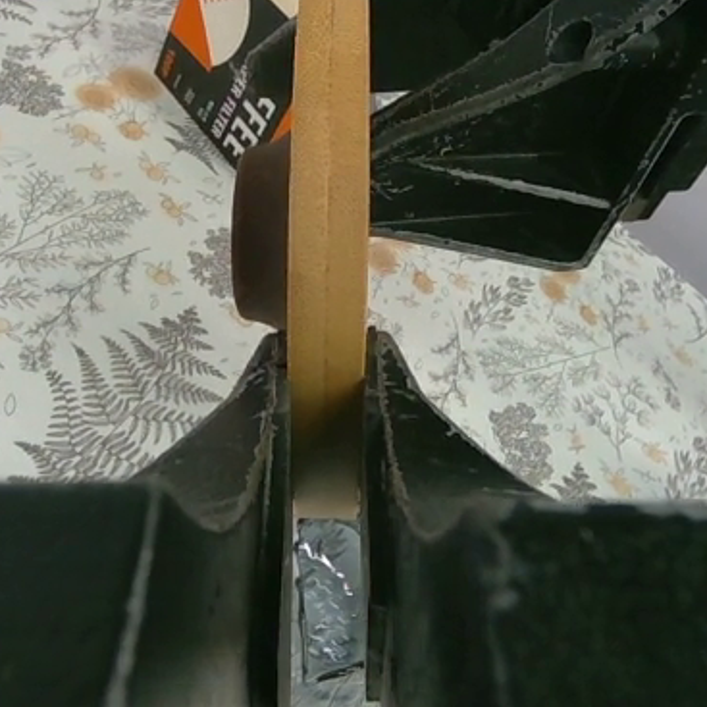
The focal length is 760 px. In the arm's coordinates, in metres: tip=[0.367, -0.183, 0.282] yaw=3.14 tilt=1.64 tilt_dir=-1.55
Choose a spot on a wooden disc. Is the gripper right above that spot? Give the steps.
Wooden disc: pixel (326, 253)
Where the gripper would land: (99, 702)
Error right in the image: about -0.016 m, ignoring height (the point only appears right of the landing spot because of the viewpoint)
Error up in the image: about -0.013 m, ignoring height (the point only appears above the landing spot because of the viewpoint)
Image right, in the arm's axes = (cos(yaw), sin(yaw)) = (cos(3.14), sin(3.14)) = (-1.000, 0.002)
Image up, in the arm's axes = (-sin(yaw), cos(yaw)) = (-0.002, -1.000)
Move = error right * image right + error up * image up = -0.016 * (-1.000, 0.002) + (-0.013) * (-0.002, -1.000) = (0.016, 0.013) m
Target = tip + move = (0.367, -0.183) + (0.016, 0.013) = (0.383, -0.170) m
Distance to move = sqrt(0.016^2 + 0.013^2) = 0.021 m
Lined up (within 0.02 m)? 0.021 >= 0.02, so no
